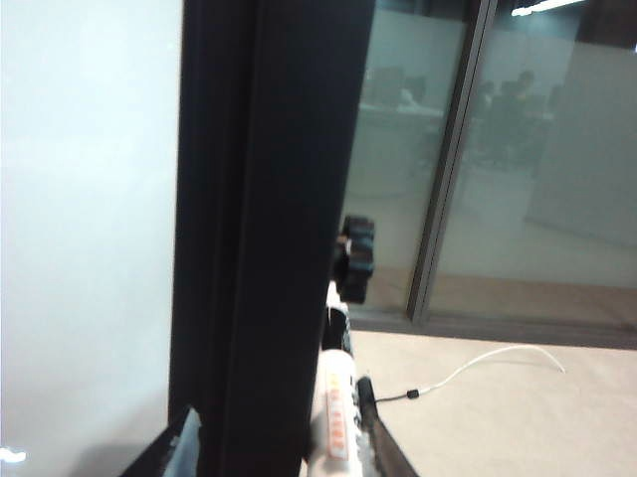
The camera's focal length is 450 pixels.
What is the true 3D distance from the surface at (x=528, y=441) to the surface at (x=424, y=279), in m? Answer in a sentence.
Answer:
The estimated distance from the surface at (x=424, y=279) to the surface at (x=528, y=441) is 0.65 m.
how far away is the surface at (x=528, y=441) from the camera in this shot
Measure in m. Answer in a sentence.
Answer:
The camera's distance to the surface at (x=528, y=441) comes out to 1.37 m.
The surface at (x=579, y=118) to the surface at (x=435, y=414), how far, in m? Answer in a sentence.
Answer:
The surface at (x=579, y=118) and the surface at (x=435, y=414) sit about 1.13 m from each other.
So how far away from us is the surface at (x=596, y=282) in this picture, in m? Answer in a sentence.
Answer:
The surface at (x=596, y=282) lies at roughly 1.86 m from the camera.
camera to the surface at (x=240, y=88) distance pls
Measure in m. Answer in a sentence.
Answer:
Along the camera's viewing axis, the surface at (x=240, y=88) is 0.09 m out.
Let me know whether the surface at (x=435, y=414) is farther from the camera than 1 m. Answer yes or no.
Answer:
yes
